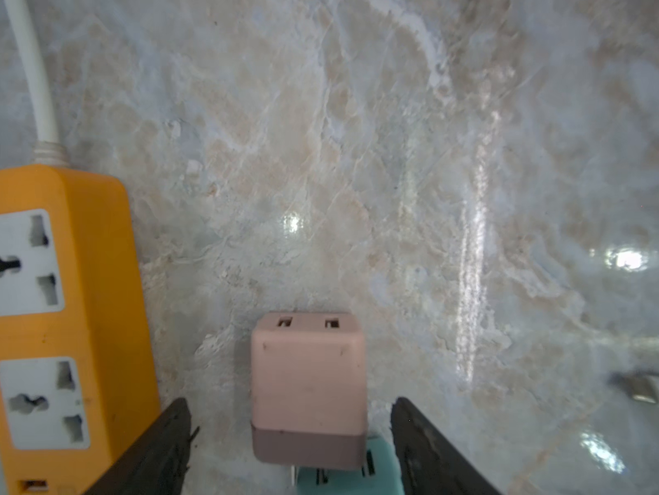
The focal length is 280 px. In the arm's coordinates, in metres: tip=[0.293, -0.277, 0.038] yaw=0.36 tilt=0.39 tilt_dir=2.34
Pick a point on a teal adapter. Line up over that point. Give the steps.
Teal adapter: pixel (377, 454)
Going straight down, the gripper lands at: (293, 405)
Error right in the picture ≈ 0.032 m
Error up in the picture ≈ -0.028 m
Picture right, in the arm's axes = (cos(yaw), sin(yaw)) = (cos(0.36), sin(0.36)) = (0.936, 0.352)
Picture up, in the arm's axes = (-sin(yaw), cos(yaw)) = (-0.352, 0.936)
Move = error right · picture right + error up · picture up = 0.032 · (0.936, 0.352) + (-0.028) · (-0.352, 0.936) = (0.040, -0.015) m
Target = tip + move = (0.293, -0.277) + (0.040, -0.015) = (0.333, -0.292) m
Length of the move = √(0.040² + (-0.015)²) = 0.043 m
Lined up already (within 0.02 m)? 0.043 ≥ 0.02, so no
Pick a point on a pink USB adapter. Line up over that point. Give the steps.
Pink USB adapter: pixel (309, 385)
Going straight down, the gripper lands at: (293, 405)
Error right in the picture ≈ 0.006 m
Error up in the picture ≈ 0.007 m
Picture right, in the arm's axes = (cos(yaw), sin(yaw)) = (cos(0.36), sin(0.36)) = (0.936, 0.352)
Picture up, in the arm's axes = (-sin(yaw), cos(yaw)) = (-0.352, 0.936)
Move = error right · picture right + error up · picture up = 0.006 · (0.936, 0.352) + 0.007 · (-0.352, 0.936) = (0.003, 0.009) m
Target = tip + move = (0.293, -0.277) + (0.003, 0.009) = (0.296, -0.268) m
Length of the move = √(0.003² + 0.009²) = 0.009 m
Lined up already (within 0.02 m)? 0.009 < 0.02, so yes
